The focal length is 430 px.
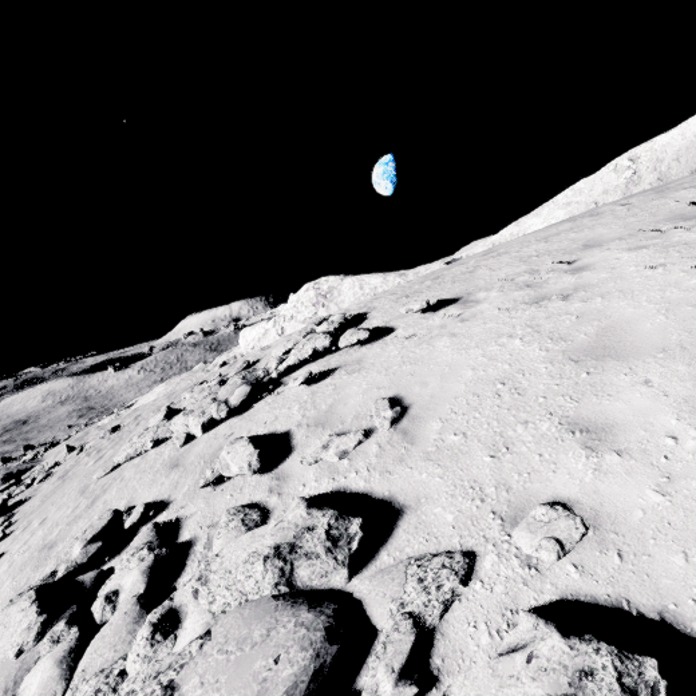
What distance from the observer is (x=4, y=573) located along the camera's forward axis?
8.85 m

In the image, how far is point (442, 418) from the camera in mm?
5461

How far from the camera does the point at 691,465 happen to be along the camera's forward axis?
3.37m

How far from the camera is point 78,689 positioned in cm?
432

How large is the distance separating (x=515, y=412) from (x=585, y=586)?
206cm

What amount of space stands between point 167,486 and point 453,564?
651 cm

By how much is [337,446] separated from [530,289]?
14.8ft

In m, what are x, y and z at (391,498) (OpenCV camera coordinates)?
(0.49, 1.68, 4.73)

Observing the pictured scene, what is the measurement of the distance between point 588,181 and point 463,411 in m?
11.9

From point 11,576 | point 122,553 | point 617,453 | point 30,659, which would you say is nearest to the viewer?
point 617,453

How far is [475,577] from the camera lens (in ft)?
11.5

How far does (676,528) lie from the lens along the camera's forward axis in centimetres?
306

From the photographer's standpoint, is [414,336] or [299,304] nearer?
[414,336]

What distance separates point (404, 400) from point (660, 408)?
3.09 metres

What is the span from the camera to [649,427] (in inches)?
150

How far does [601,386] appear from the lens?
4508mm

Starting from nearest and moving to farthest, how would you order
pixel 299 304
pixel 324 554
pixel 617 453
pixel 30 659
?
pixel 617 453 → pixel 324 554 → pixel 30 659 → pixel 299 304

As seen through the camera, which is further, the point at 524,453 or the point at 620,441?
the point at 524,453

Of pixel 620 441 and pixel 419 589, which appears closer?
pixel 419 589

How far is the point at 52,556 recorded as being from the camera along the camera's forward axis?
8303mm

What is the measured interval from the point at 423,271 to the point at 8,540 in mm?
15334

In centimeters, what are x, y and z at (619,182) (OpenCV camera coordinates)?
(818, -496, 1298)

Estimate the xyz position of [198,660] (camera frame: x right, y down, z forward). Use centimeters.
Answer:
(-130, 274, 370)
